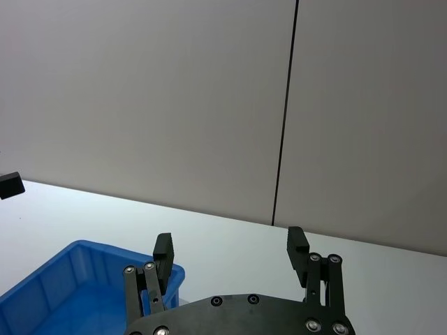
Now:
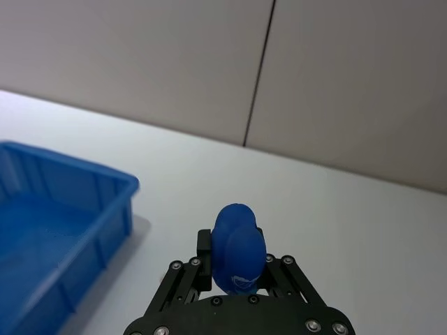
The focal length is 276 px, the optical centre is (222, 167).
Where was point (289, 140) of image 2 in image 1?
[314, 218]
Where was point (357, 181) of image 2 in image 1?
[385, 254]
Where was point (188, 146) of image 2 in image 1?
[222, 229]
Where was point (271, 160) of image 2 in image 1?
hidden
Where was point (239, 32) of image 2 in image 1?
[260, 133]
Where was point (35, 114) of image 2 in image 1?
[94, 207]
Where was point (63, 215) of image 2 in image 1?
[121, 301]
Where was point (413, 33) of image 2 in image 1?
[407, 124]
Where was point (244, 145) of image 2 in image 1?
[272, 224]
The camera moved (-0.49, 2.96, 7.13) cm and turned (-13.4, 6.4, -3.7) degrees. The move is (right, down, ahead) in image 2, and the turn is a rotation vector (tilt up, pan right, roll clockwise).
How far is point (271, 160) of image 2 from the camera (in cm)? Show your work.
In image 1: hidden, so can't triangulate
Depth by eye ≈ 50.2 cm
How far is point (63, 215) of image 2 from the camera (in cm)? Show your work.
In image 1: (121, 301)
Lens distortion: small
Corrected for the turn = (121, 301) rotated by (13.4, -6.4, 3.7) degrees = (88, 225)
Shift in x = 88 − 63 = 25 px
Pixels from centre = 88 − 222 = -134 px
Depth = (focal length × move right − pixels from centre × move ahead) ÷ shift = (276 × (-0.49) − (-134) × 7.13) ÷ 25 = (-135.24 − (-955.42)) ÷ 25 = 820.18 ÷ 25 = 32.8 cm
